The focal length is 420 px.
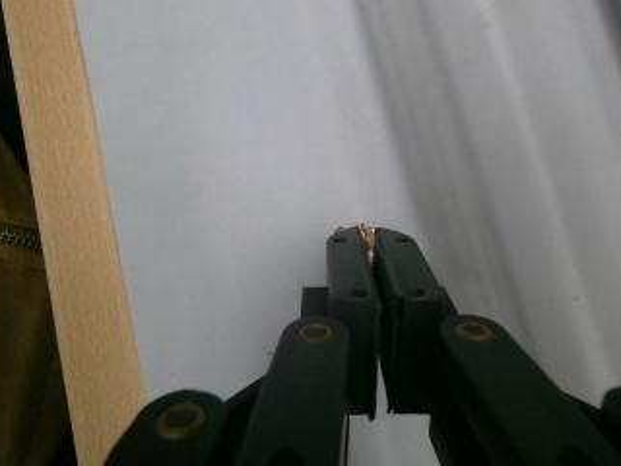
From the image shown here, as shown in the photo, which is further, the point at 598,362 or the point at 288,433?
the point at 598,362

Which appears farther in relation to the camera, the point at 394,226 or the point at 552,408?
the point at 394,226

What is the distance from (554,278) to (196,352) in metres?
0.100

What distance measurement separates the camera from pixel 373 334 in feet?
0.239

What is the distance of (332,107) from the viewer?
4.77 inches

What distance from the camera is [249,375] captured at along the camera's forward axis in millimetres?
116

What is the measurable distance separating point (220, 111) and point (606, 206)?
113mm

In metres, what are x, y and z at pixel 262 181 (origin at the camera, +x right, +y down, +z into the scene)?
(-0.013, -0.015, 0.121)

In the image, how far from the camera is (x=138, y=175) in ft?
0.404

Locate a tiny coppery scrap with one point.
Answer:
[367,232]

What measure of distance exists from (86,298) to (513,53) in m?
0.149

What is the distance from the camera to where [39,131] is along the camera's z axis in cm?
14.4

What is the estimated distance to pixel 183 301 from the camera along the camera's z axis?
4.69 inches

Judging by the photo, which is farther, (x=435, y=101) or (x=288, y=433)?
(x=435, y=101)

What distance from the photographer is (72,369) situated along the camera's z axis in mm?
133

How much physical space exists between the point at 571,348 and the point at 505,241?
0.034 metres

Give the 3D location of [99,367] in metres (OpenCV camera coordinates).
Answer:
(-0.063, 0.041, 0.130)

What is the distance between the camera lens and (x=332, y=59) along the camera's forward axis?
0.122 metres
